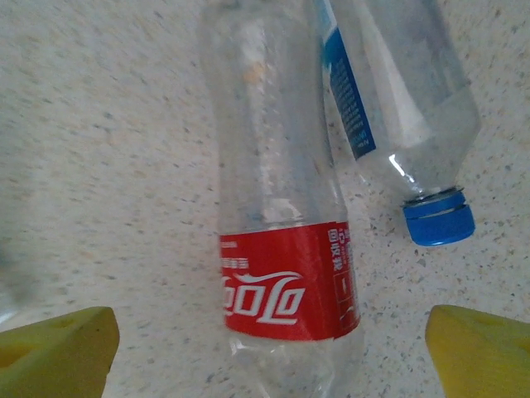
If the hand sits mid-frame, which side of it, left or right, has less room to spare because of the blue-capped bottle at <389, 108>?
right

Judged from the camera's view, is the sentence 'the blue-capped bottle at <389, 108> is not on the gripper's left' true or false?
true

